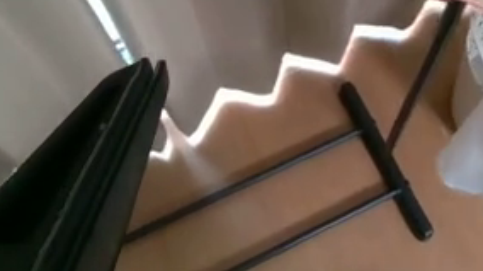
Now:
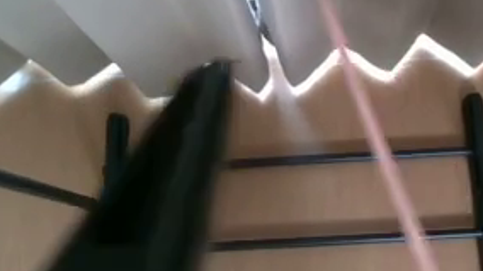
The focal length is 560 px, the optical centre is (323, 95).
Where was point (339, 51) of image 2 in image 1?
[220, 93]
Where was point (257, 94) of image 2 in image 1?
[161, 154]
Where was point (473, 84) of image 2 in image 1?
[342, 77]
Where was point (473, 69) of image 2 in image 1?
[337, 65]
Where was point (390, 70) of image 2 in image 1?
[270, 94]
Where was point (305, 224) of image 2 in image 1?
[246, 248]
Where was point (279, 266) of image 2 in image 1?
out of view
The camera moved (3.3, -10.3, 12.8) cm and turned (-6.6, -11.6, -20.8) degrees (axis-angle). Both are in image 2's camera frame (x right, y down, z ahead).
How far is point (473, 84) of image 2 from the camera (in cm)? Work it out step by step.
Same point in image 1: (342, 77)
Lens distortion: small
Without the rotation = (342, 77) rotated by (6.6, 11.6, 20.8) degrees = (474, 41)
Parallax in y = 41 - 84 = -43 px
Pixels from centre = 41 - 95 = -54 px
Depth = (focal length * move down - pixels from centre * move ahead) / parallax = (560 * (-10.3) - (-54) * 12.8) / (-43) = (-5768 - (-691.2)) / (-43) = -5076.8 / (-43) = 118.1 cm
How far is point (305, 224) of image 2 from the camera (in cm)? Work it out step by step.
Same point in image 1: (246, 248)
Lens distortion: small
Without the rotation = (246, 248) rotated by (6.6, 11.6, 20.8) degrees = (322, 164)
Parallax in y = 164 - 224 = -60 px
Pixels from centre = 164 - 95 = 69 px
Depth = (focal length * move down - pixels from centre * move ahead) / parallax = (560 * (-10.3) - 69 * 12.8) / (-60) = (-5768 - 883.2) / (-60) = -6651.2 / (-60) = 110.9 cm
